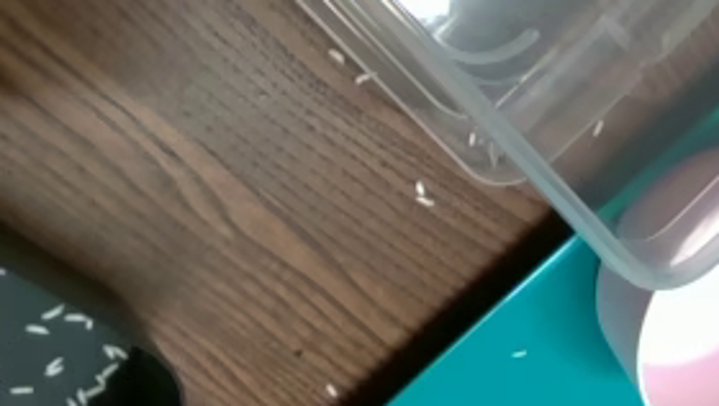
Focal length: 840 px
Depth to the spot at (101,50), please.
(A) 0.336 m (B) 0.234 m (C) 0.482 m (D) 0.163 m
B
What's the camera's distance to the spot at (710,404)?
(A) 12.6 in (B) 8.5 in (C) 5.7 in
A
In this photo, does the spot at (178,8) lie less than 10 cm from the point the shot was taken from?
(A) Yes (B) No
B
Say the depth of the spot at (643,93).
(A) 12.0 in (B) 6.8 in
A
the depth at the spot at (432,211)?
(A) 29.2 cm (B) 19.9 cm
A
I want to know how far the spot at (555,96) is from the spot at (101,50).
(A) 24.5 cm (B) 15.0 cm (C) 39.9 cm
B
